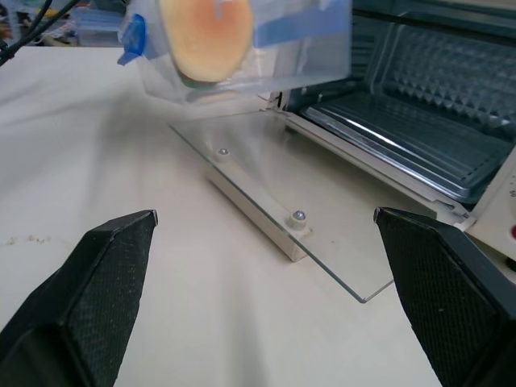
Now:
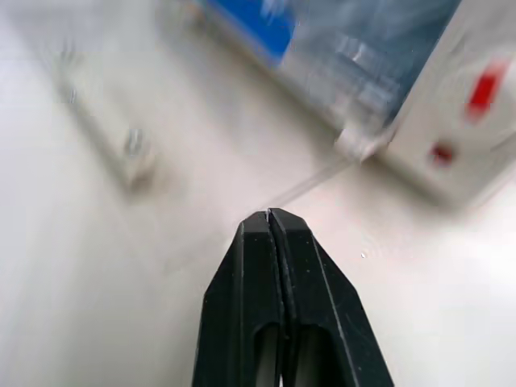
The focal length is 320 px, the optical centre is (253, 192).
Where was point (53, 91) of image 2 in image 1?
[192, 174]
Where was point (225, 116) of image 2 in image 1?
[331, 199]
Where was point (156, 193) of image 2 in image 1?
[300, 253]
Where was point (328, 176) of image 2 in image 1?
hidden
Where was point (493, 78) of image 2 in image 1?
out of view
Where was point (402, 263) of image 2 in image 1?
hidden
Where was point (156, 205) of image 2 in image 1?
[303, 262]
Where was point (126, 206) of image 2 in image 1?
[279, 262]
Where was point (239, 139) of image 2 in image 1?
[348, 216]
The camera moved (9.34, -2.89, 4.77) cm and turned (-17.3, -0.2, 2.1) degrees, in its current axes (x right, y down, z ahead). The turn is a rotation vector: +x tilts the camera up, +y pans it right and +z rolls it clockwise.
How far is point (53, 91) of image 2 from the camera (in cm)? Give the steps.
In image 1: (192, 174)
Lens distortion: small
With the camera's turn undone = (192, 174) rotated by (17.3, 0.2, -2.1) degrees = (187, 75)
Parallax in x = 187 − 53 = 134 px
Pixels from centre = 187 − 253 = -66 px
Depth = (focal length × move right − pixels from centre × move ahead) ÷ parallax = (320 × 9.34 − (-66) × 4.77) ÷ 134 = (2988.8 − (-314.82)) ÷ 134 = 3303.62 ÷ 134 = 24.7 cm
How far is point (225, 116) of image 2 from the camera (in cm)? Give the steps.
In image 1: (331, 199)
Lens distortion: small
With the camera's turn undone = (331, 199) rotated by (17.3, 0.2, -2.1) degrees = (334, 97)
Parallax in x = 334 − 225 = 109 px
Pixels from centre = 334 − 253 = 81 px
Depth = (focal length × move right − pixels from centre × move ahead) ÷ parallax = (320 × 9.34 − 81 × 4.77) ÷ 109 = (2988.8 − 386.37) ÷ 109 = 2602.43 ÷ 109 = 23.9 cm
